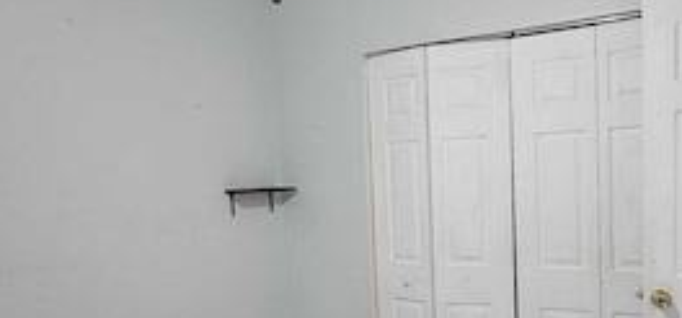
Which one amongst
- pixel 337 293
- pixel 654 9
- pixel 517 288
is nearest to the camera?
pixel 654 9

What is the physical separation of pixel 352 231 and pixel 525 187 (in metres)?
1.02

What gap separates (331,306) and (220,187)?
0.95 meters

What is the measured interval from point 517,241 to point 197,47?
6.22 feet

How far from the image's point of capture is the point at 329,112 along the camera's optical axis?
3.59 meters

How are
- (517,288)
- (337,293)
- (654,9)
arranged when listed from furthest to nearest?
(337,293)
(517,288)
(654,9)

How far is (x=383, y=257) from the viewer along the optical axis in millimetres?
3438

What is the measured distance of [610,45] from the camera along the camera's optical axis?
2.80 metres

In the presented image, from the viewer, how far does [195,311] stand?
317 centimetres

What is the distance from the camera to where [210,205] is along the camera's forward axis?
3309mm

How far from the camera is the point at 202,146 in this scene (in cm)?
330

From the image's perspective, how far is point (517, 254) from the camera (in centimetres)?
302

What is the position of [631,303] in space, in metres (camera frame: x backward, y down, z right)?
(-2.72, 0.66, 1.32)

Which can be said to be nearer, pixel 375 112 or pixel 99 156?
pixel 99 156

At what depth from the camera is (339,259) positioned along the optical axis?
3560 millimetres

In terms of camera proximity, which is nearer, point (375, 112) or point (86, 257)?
point (86, 257)

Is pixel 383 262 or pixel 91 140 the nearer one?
pixel 91 140

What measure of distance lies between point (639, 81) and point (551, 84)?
0.38m

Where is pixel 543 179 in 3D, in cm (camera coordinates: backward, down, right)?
(-295, 11, 98)

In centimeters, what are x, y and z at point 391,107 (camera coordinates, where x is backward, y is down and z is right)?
(-340, -26, 28)

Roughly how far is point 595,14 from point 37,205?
253cm

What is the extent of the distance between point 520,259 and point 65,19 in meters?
2.31

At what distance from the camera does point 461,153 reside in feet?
10.4
